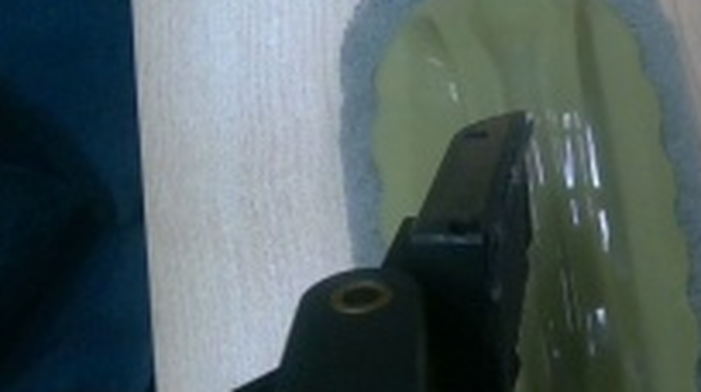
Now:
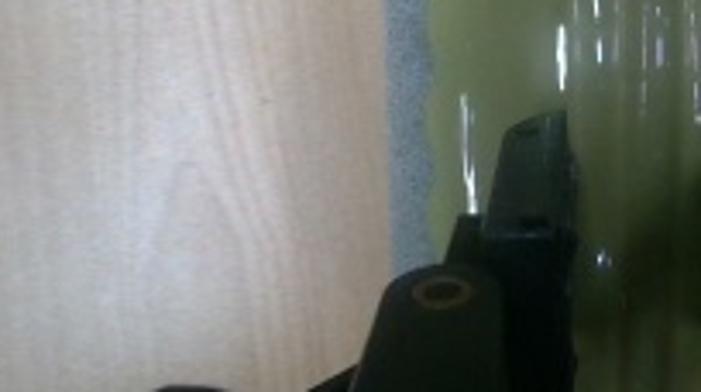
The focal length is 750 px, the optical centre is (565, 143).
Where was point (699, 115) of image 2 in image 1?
moved
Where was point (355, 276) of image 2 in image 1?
out of view
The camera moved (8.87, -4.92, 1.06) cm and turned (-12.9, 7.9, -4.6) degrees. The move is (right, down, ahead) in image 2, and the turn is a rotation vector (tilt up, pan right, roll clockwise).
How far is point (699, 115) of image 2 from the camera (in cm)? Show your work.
Same point in image 1: it moved, so can't triangulate
Depth by eye ~ 9.3 cm
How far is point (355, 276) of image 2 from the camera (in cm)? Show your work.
Same point in image 1: out of view, so can't triangulate
Depth by eye ~ 18.6 cm
